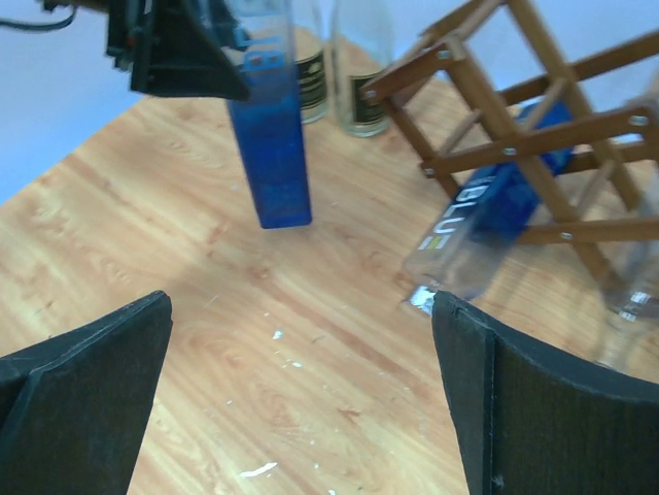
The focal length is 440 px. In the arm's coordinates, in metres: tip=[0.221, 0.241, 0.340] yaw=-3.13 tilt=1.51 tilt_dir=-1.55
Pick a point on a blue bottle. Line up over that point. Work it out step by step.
Blue bottle: pixel (250, 26)
Going straight down, the gripper lands at: (351, 476)
Error right in the image ≈ -0.046 m
Error up in the image ≈ 0.246 m
Image right, in the arm's axes = (cos(yaw), sin(yaw)) = (cos(-3.13), sin(-3.13)) = (-1.000, -0.012)
Image up, in the arm's axes = (-sin(yaw), cos(yaw)) = (0.012, -1.000)
Move = error right × image right + error up × image up = -0.046 × (-1.000, -0.012) + 0.246 × (0.012, -1.000) = (0.049, -0.245) m
Target = tip + move = (0.221, 0.241) + (0.049, -0.245) = (0.270, -0.004) m
Distance to move = √(0.049² + (-0.245)²) = 0.250 m
Lined up to begin with (within 0.02 m)? 0.250 ≥ 0.02, so no
